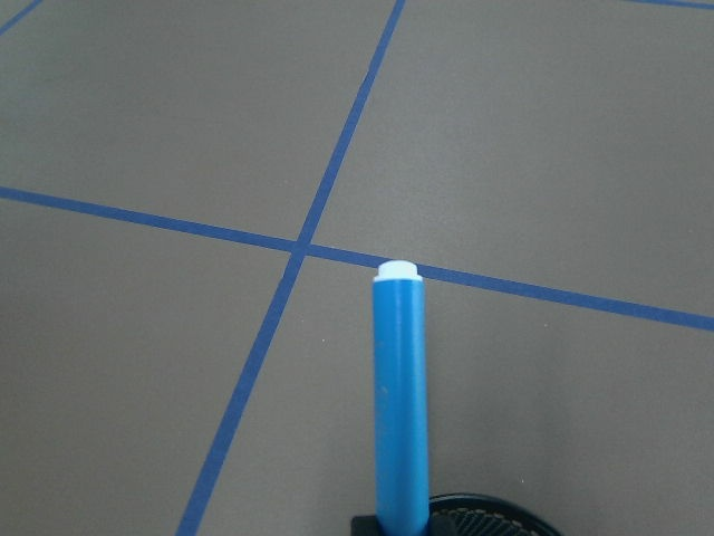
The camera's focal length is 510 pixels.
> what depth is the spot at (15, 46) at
~52.6 centimeters
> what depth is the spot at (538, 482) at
~27.2 centimeters
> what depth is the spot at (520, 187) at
~39.6 centimeters
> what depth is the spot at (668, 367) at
~30.8 centimeters
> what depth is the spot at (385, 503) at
~14.3 centimeters
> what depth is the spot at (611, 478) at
~27.3 centimeters
